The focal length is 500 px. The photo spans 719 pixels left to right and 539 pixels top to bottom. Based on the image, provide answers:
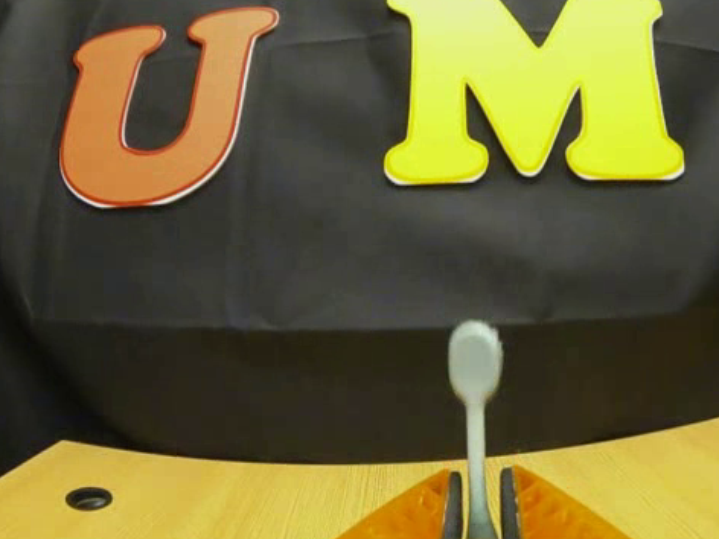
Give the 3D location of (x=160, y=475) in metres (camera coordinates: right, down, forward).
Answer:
(-0.226, 0.239, 0.447)

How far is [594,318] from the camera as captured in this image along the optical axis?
433 millimetres

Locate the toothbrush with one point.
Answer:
(477,471)

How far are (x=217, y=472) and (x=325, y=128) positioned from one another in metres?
0.420

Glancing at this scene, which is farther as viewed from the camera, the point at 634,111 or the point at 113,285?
the point at 113,285

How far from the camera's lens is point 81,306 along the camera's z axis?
52.5cm

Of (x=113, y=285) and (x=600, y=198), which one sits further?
(x=113, y=285)

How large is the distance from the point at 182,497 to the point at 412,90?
1.689 feet

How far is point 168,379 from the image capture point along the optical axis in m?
0.506

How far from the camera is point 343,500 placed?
15.66 inches

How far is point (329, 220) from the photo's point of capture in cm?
48.3

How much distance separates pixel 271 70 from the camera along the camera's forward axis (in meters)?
0.507

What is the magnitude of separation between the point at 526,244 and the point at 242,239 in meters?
0.286

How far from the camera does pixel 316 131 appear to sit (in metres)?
0.493

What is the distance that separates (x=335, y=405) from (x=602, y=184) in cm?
37.1

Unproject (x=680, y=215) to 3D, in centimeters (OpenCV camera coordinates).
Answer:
(32.7, -6.7, 42.2)

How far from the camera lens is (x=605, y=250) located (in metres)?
0.434

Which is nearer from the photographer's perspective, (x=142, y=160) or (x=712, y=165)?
(x=712, y=165)
